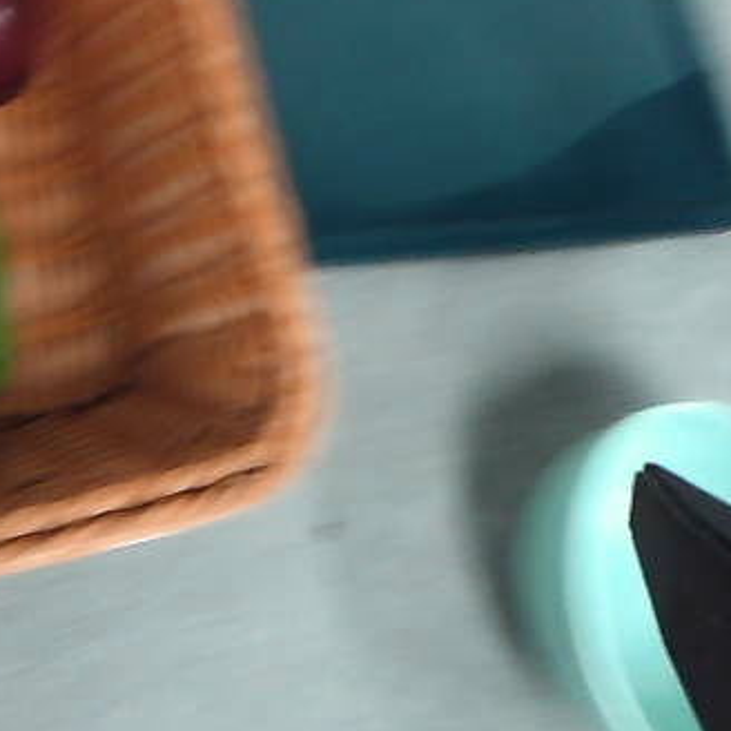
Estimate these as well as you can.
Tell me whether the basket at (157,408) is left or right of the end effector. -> left
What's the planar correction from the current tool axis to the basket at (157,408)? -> left: 1.2 inches; down: 2.7 inches
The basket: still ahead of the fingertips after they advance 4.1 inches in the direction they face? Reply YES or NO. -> YES
